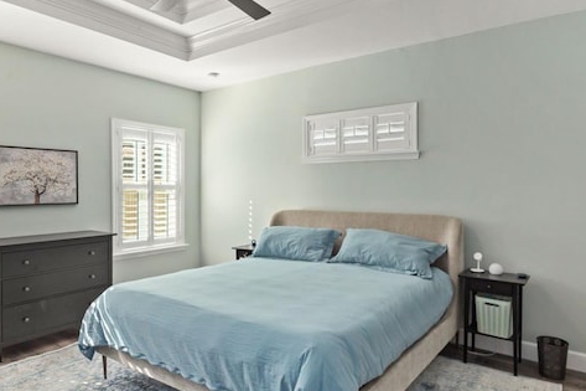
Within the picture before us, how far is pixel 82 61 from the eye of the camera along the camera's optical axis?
4.31 meters

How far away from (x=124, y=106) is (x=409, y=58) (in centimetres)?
320

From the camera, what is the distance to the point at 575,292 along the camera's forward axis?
10.8ft

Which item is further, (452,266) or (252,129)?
(252,129)

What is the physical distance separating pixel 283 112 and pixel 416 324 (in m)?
3.02

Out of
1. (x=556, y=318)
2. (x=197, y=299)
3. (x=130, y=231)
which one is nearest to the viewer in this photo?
(x=197, y=299)

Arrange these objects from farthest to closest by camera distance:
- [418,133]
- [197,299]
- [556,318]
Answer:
1. [418,133]
2. [556,318]
3. [197,299]

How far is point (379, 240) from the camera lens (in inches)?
146

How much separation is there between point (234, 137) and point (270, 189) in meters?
0.89

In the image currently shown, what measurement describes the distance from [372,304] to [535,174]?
1.93 meters

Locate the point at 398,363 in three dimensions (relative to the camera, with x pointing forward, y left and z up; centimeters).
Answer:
(242, -60, -95)

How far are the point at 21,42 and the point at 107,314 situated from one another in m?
2.73

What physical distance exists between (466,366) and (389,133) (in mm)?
2138

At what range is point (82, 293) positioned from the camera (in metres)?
3.87

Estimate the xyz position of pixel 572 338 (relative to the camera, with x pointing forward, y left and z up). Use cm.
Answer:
(330, -215, -109)

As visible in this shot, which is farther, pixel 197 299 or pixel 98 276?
pixel 98 276

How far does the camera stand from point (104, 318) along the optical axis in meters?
2.78

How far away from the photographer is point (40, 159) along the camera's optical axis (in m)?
4.01

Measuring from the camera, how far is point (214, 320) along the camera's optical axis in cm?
228

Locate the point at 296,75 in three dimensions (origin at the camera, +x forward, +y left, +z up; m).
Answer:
(4.81, -0.04, 1.40)

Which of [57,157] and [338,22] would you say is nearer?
[338,22]

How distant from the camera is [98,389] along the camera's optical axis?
113 inches

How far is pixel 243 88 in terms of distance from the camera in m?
5.28
